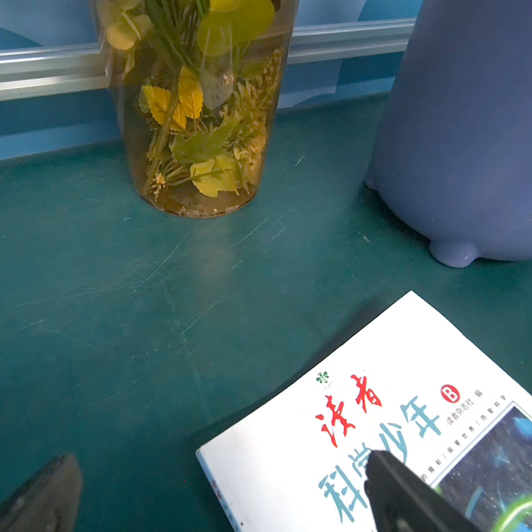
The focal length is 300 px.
gap between jaw tips and the book at pixel [407, 392] in inches? No need to be exact.
Answer:
5 inches
